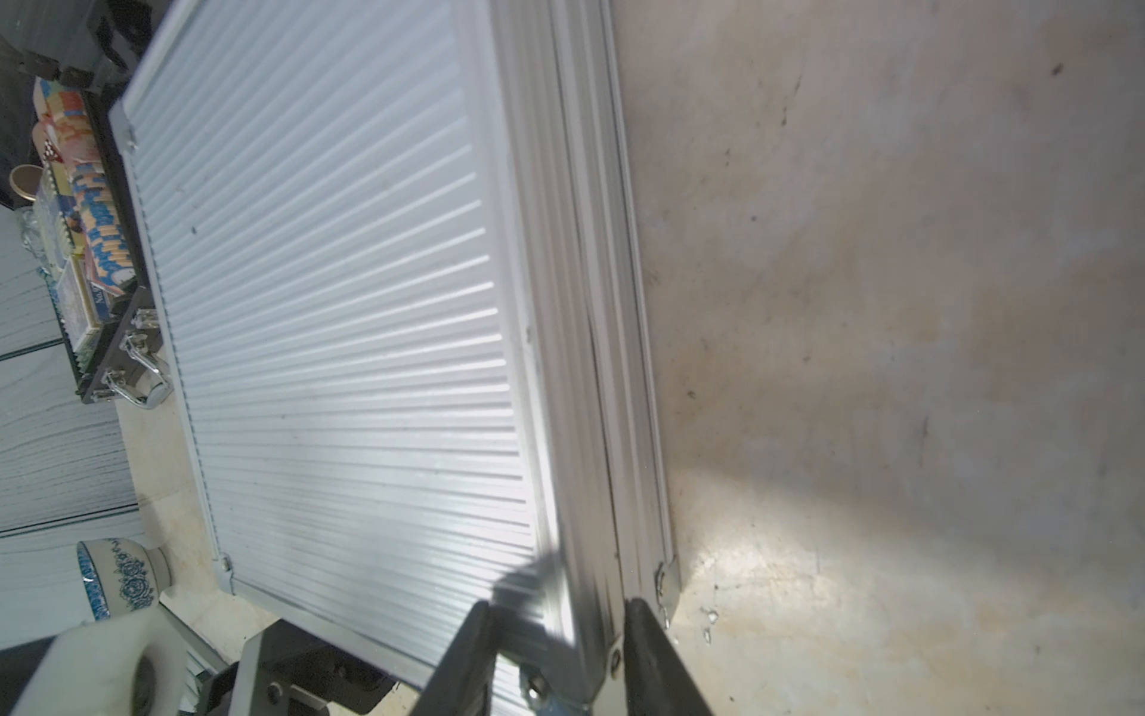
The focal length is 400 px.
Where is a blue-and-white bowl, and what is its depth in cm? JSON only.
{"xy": [117, 577], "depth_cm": 42.8}
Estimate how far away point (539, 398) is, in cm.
7.5
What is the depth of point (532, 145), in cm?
7.5
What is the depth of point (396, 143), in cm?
8.4
